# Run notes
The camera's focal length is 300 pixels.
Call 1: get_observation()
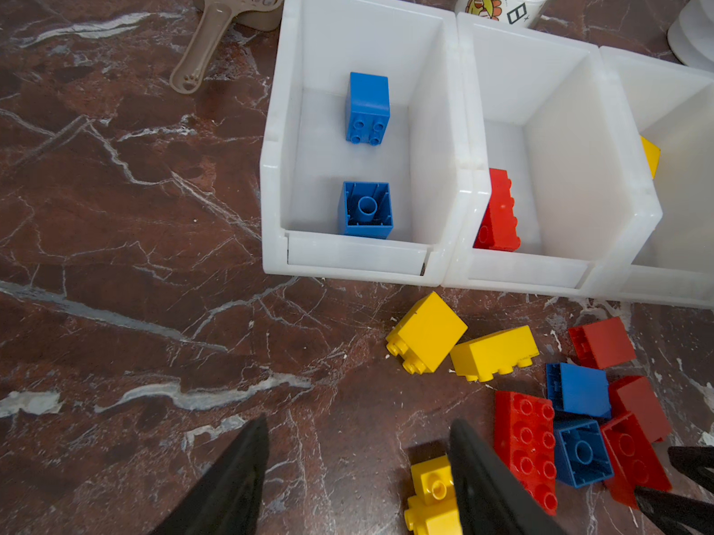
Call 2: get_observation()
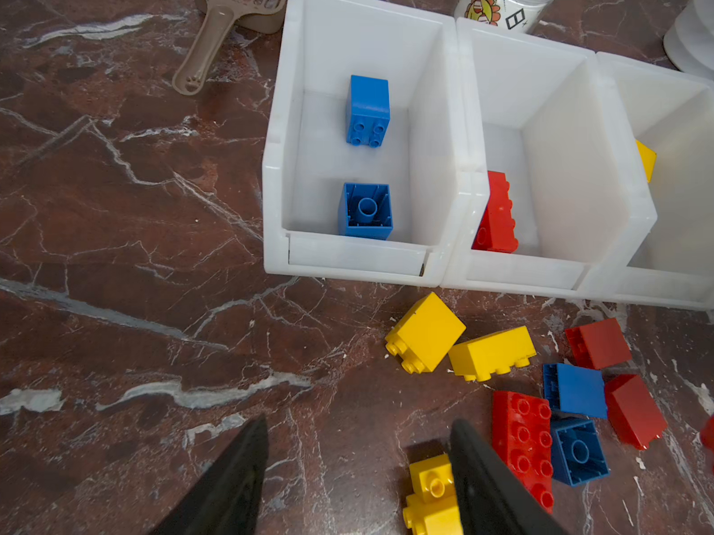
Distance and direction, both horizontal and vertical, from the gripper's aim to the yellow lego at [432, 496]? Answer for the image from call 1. 1.8 in right and 4.2 in down, then it's aligned.
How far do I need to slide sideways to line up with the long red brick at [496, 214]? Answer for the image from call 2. Just about 4.3 in right.
